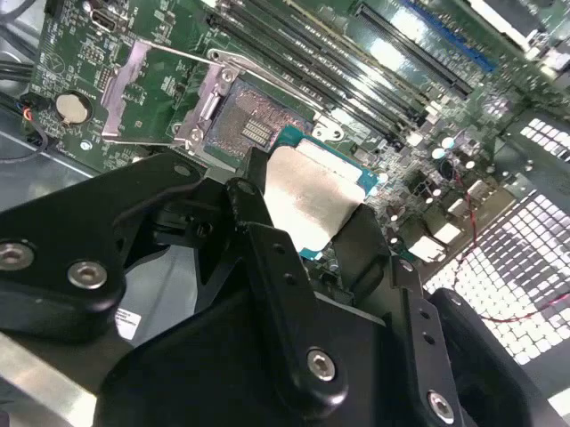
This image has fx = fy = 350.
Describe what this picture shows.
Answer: A black robotic gripper holds a computer processor near an open socket on a green motherboard inside a metal case.
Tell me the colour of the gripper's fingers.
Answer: The gripper's fingers are black.
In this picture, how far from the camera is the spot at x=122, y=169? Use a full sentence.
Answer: Along the camera's viewing axis, the spot at x=122, y=169 is 9 cm out.
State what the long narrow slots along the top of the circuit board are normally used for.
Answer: They are normally used to hold plug-in modules such as memory sticks and connect them to the board.
